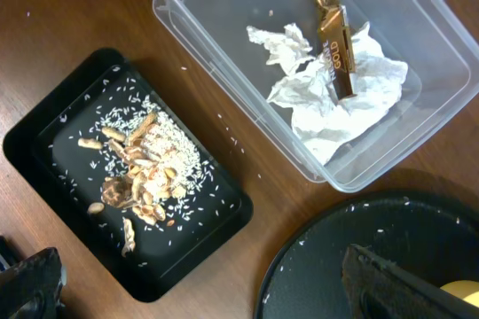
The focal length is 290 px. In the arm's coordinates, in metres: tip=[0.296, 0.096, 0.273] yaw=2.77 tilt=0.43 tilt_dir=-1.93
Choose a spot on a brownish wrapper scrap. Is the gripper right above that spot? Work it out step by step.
Brownish wrapper scrap: at (334, 35)
Going straight down, the gripper lands at: (204, 181)
Offset right in the image ≈ 0.150 m
Offset up in the image ≈ 0.175 m
Image right, in the arm's axes = (cos(yaw), sin(yaw)) = (cos(2.77), sin(2.77)) = (-0.932, 0.363)
Image up, in the arm's axes = (-sin(yaw), cos(yaw)) = (-0.363, -0.932)
Move = offset right × image right + offset up × image up = 0.150 × (-0.932, 0.363) + 0.175 × (-0.363, -0.932) = (-0.203, -0.109) m
New position = tip + move = (0.296, 0.096) + (-0.203, -0.109) = (0.093, -0.013) m
Distance to move = √((-0.203)² + (-0.109)²) = 0.230 m
Lined up (within 0.02 m)? 0.230 ≥ 0.02, so no
